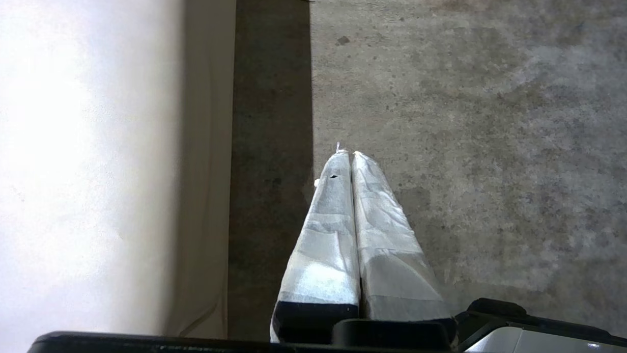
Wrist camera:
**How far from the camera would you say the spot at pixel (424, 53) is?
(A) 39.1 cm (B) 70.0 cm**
B

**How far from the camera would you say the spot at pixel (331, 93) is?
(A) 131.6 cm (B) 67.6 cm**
B

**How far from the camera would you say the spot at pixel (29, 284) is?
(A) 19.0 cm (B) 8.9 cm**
A

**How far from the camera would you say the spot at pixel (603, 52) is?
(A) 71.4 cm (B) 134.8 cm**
A

